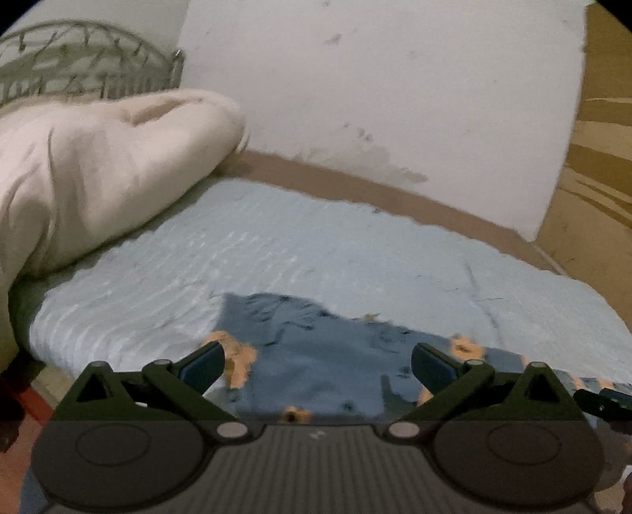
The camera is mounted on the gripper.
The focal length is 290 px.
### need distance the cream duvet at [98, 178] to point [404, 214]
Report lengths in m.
around 0.929 m

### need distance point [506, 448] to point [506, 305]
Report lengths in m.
around 0.477 m

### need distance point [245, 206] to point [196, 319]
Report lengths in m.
around 0.345 m

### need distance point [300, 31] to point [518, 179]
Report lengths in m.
around 1.386 m

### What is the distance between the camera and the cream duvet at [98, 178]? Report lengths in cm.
around 27.8 cm

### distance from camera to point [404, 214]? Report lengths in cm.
around 100.2 cm

